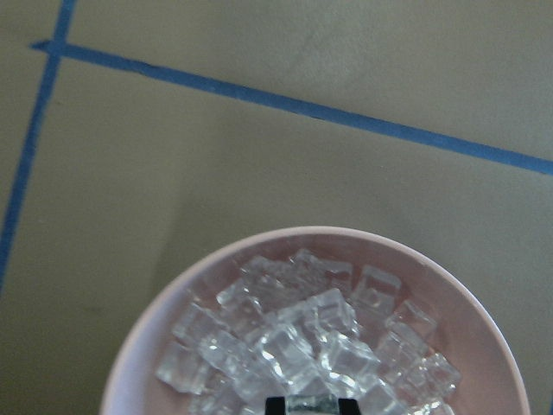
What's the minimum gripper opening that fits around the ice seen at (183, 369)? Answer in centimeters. 2.9
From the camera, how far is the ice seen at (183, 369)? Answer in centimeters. 23.0
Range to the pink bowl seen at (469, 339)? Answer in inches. 8.2
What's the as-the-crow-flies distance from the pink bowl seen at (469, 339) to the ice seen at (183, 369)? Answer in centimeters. 15.8
